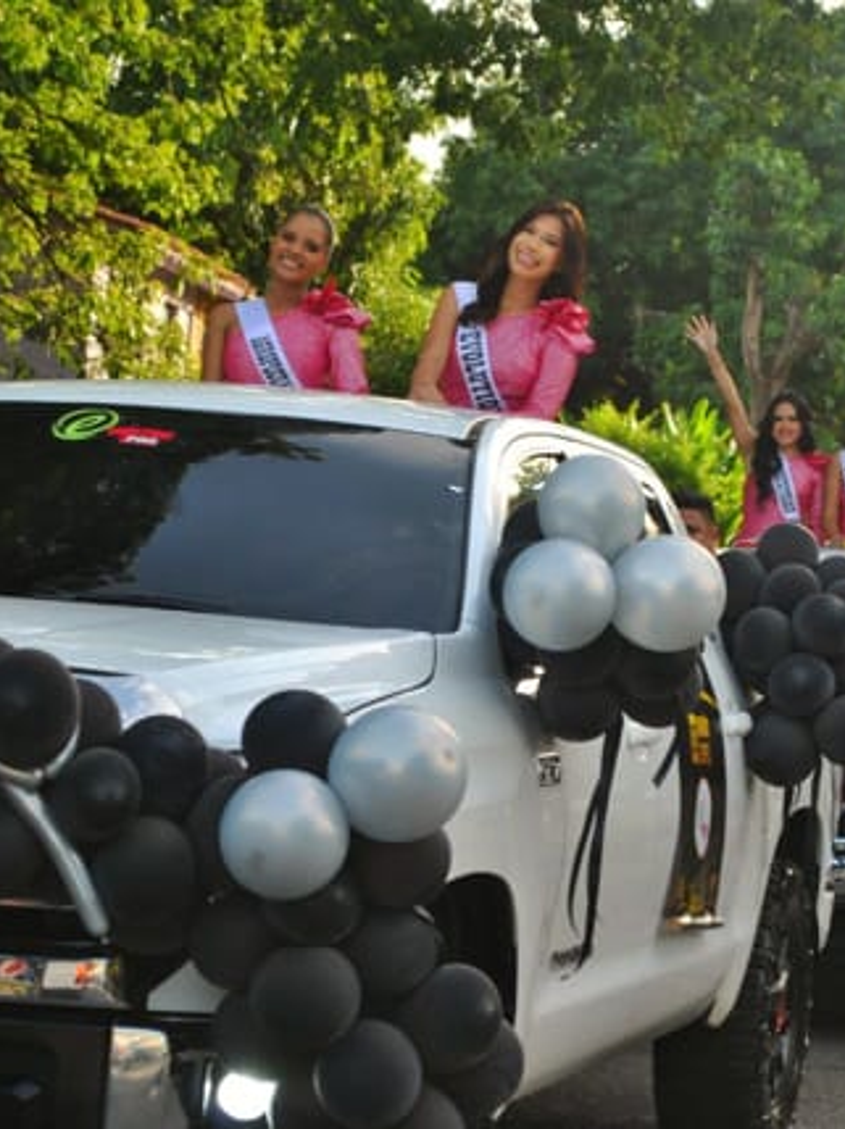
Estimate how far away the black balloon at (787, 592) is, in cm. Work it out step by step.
Edge pixels: (762, 589), (819, 589)
Actual size ≈ 13.5 cm
Apparent size = 819 − 762 = 57 px
Focal length ≈ 3000 px
Distance = focal length × actual size ÷ apparent size = 3000 × 13.5 ÷ 57 = 710.5 cm
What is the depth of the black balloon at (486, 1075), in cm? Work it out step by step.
Edge pixels: (455, 1108), (523, 1050)
Actual size ≈ 13.9 cm
Apparent size = √((523 − 455)² + (1108 − 1050)²) = 89 px
Distance = focal length × actual size ÷ apparent size = 3000 × 13.9 ÷ 89 = 468.5 cm
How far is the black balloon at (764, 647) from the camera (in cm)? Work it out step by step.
Edge pixels: (761, 605), (761, 689)
Actual size ≈ 19.3 cm
Apparent size = 689 − 605 = 84 px
Distance = focal length × actual size ÷ apparent size = 3000 × 19.3 ÷ 84 = 689.3 cm
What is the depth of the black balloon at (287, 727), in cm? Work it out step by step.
Edge pixels: (242, 729), (344, 729)
Actual size ≈ 15.4 cm
Apparent size = 344 − 242 = 102 px
Distance = focal length × actual size ÷ apparent size = 3000 × 15.4 ÷ 102 = 452.9 cm
